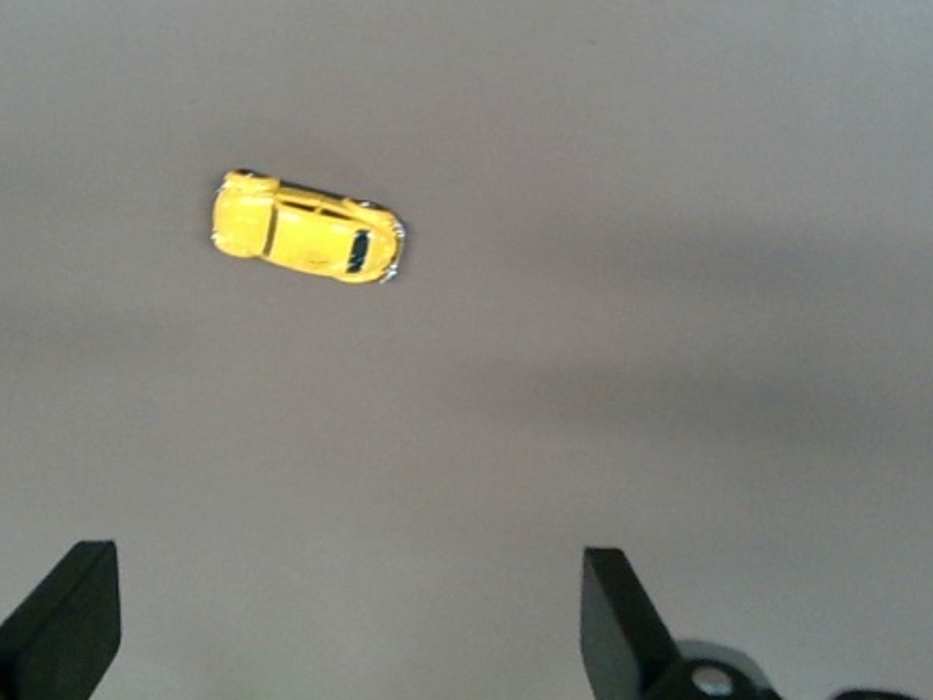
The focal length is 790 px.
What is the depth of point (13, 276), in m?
0.482
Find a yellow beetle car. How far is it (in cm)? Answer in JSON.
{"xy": [297, 227], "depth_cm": 43.3}
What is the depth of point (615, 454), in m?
0.502
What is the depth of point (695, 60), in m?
0.431
